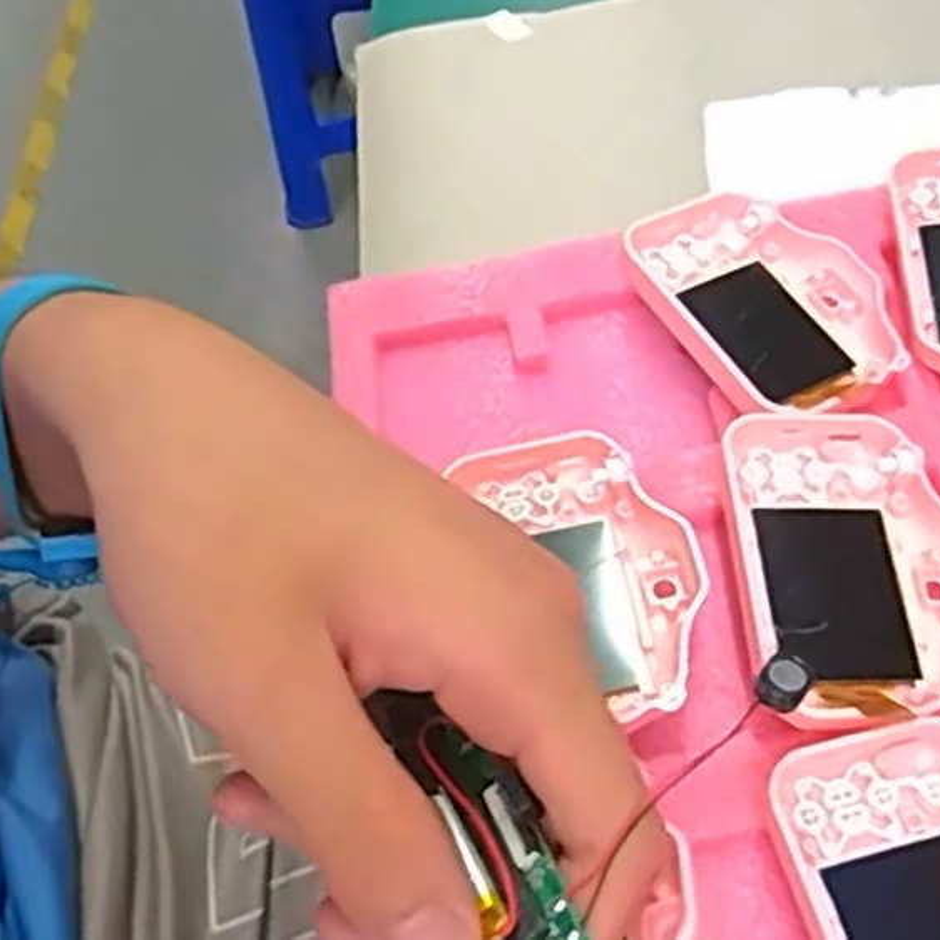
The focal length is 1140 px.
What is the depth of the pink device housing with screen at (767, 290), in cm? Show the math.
Opposite edges: (691, 200), (864, 401)
Physical size ~ 7.8 cm
Apparent size = sqrt((864 - 691)**2 + (401 - 200)**2) = 265 px
Distance from the camera = focal length * physical size / apparent size = 1140 * 7.8 / 265 = 33.6 cm
